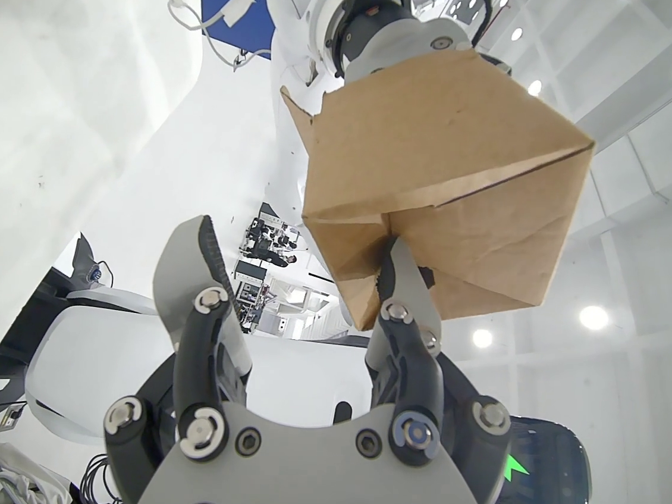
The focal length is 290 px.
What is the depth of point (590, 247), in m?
4.343
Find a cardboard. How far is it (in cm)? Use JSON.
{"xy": [434, 150], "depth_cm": 8.7}
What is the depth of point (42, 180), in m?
0.271
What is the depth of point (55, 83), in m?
0.246
